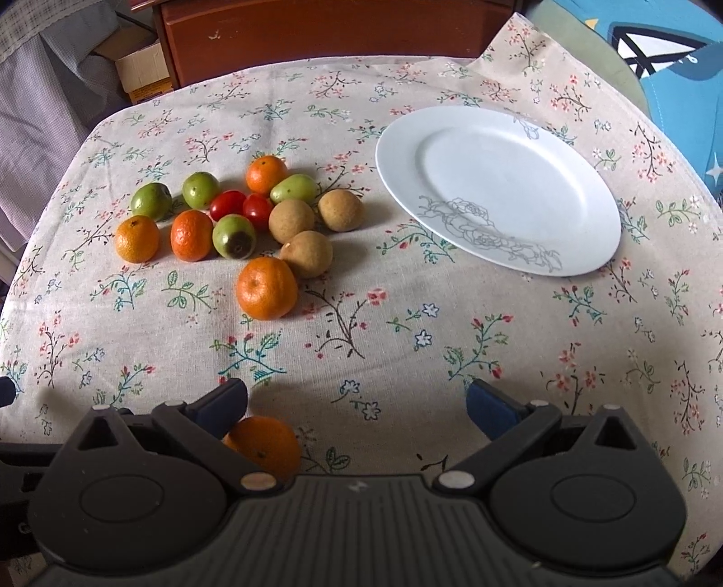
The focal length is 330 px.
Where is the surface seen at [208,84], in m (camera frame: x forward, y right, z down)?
(0.323, -0.184, -0.273)

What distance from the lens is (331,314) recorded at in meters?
0.18

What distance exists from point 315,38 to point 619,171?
36.6cm

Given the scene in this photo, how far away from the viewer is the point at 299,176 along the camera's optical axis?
0.687 feet

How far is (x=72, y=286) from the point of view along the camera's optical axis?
0.19 metres

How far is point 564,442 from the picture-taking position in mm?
73

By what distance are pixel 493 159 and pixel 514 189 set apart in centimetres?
3.8

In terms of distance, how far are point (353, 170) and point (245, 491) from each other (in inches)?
9.28

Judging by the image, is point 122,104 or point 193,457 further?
point 122,104

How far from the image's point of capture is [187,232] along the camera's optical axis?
18.1cm

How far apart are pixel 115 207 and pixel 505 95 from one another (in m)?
0.43

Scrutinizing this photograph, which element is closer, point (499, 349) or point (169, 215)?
point (499, 349)

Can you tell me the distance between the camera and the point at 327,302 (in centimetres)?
18.5

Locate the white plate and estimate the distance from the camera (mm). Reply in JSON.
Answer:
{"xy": [497, 190], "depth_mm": 229}

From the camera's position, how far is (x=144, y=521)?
0.04 meters

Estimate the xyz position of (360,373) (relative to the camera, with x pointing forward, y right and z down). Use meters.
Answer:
(0.164, 0.002, 0.034)

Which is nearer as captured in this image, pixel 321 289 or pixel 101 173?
pixel 321 289

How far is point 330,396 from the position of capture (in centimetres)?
15.7
